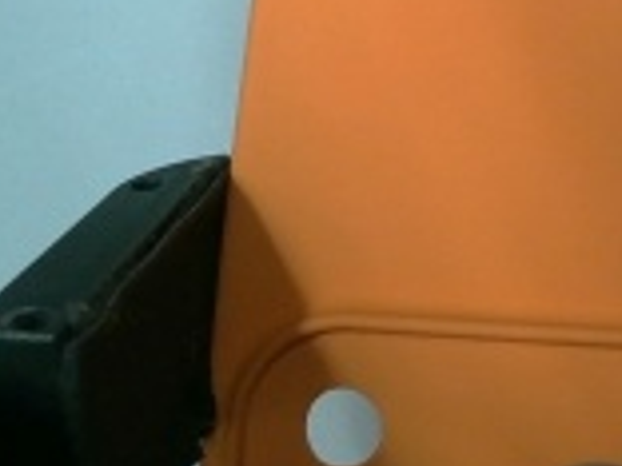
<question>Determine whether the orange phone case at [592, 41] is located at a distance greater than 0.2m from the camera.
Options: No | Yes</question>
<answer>No</answer>
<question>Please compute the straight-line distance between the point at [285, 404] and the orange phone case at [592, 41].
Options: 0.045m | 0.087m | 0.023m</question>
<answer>0.045m</answer>
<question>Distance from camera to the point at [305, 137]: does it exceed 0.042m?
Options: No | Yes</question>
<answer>Yes</answer>
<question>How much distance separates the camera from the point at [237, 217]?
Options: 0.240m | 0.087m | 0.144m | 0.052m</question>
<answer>0.087m</answer>
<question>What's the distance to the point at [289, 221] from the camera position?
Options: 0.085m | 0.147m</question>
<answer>0.085m</answer>
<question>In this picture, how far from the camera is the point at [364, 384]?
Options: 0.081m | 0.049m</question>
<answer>0.081m</answer>
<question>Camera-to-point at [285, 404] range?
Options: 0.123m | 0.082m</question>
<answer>0.082m</answer>
